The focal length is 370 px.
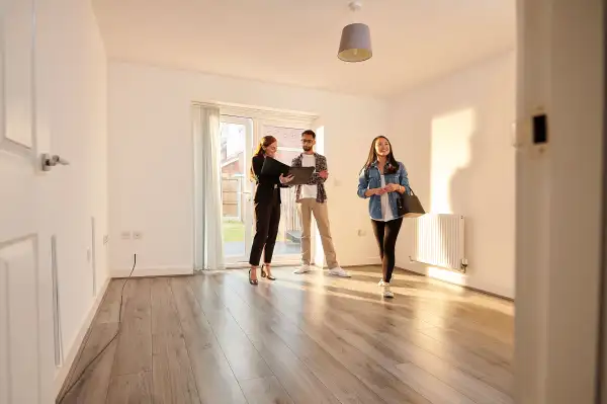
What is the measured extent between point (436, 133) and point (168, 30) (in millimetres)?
2922

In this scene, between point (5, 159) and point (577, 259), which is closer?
point (577, 259)

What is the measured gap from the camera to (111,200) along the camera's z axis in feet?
12.3

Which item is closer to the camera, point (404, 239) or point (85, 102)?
point (85, 102)

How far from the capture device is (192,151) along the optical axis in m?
4.07

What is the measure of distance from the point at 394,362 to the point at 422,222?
2596 mm

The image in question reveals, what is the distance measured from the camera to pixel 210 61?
371 centimetres

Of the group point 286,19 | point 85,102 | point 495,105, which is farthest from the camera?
point 495,105

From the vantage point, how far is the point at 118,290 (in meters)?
3.29

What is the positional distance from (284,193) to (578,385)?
4625 mm

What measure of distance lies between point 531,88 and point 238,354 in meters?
1.80

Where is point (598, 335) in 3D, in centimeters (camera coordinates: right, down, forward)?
(39, 18, 49)

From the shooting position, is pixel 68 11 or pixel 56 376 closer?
pixel 56 376

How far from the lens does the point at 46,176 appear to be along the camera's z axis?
1.19 m

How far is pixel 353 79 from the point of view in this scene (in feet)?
13.9

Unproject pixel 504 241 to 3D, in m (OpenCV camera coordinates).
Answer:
(1.84, 0.36, 3.35)

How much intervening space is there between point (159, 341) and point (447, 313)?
2.00 meters

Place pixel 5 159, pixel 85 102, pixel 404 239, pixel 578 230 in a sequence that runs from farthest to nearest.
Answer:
1. pixel 404 239
2. pixel 85 102
3. pixel 5 159
4. pixel 578 230

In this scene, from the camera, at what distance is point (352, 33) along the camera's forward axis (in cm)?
244

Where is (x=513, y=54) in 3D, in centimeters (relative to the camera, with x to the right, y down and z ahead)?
(193, -136, 336)

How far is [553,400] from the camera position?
499 mm

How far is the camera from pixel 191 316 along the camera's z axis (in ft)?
8.33

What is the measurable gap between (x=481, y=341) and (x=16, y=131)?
2352 mm
